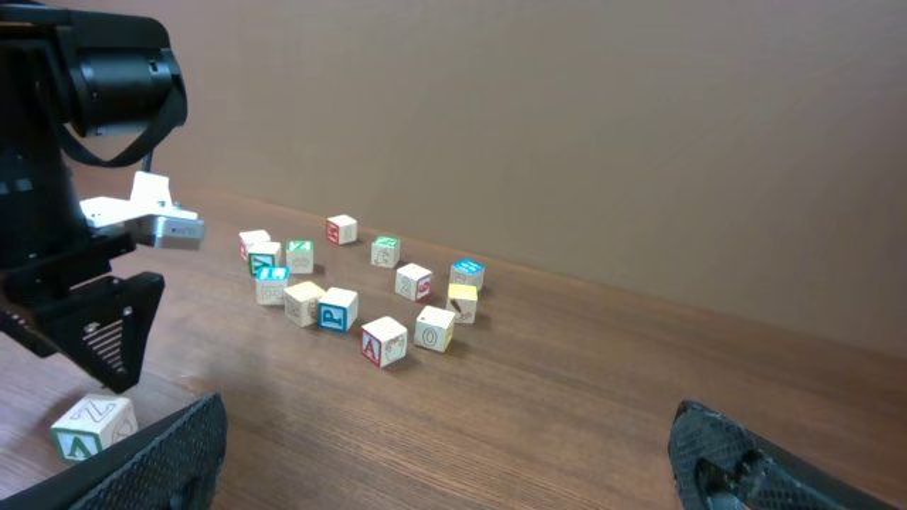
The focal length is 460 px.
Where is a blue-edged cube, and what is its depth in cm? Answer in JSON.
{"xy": [337, 305], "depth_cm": 43.4}
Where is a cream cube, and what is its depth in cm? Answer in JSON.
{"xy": [432, 335], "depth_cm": 42.6}
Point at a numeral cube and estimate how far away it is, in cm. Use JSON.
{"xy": [95, 424], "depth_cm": 27.8}
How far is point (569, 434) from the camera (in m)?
0.354
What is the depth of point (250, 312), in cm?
45.8
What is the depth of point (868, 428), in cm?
39.9
